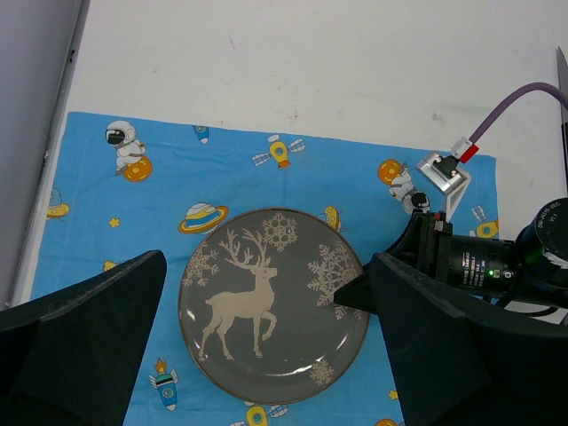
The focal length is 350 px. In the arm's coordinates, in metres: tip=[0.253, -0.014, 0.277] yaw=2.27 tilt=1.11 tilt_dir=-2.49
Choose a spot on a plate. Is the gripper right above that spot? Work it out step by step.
Plate: pixel (257, 338)
Going straight down, the gripper lands at: (253, 282)
Gap right in the image ≈ 0.007 m
Gap up in the image ≈ -0.062 m
Image right, in the arm's axes = (cos(yaw), sin(yaw)) = (cos(2.27), sin(2.27)) = (-0.644, 0.765)
Image up, in the arm's axes = (-sin(yaw), cos(yaw)) = (-0.765, -0.644)
Move = gap right × image right + gap up × image up = 0.007 × (-0.644, 0.765) + (-0.062) × (-0.765, -0.644) = (0.043, 0.045) m
Goal = tip + move = (0.253, -0.014) + (0.043, 0.045) = (0.296, 0.031) m
Length of the move = √(0.043² + 0.045²) = 0.062 m
Lined up (within 0.02 m)? 0.062 ≥ 0.02, so no
